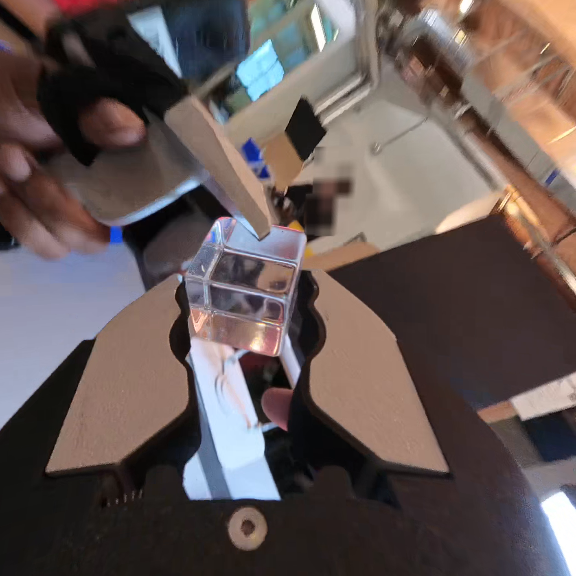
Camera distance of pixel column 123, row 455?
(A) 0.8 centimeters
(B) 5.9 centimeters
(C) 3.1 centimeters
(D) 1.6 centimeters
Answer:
B
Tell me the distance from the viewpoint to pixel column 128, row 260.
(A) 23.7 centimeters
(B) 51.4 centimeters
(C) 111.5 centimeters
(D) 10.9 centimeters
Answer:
B
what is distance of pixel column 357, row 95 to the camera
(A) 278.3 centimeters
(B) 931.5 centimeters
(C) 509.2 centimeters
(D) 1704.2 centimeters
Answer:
C
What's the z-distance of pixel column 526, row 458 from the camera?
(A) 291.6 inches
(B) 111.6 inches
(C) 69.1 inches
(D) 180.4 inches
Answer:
D
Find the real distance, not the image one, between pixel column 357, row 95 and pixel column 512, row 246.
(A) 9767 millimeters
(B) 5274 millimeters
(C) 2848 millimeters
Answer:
B
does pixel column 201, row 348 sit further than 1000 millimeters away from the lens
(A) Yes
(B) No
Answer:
B
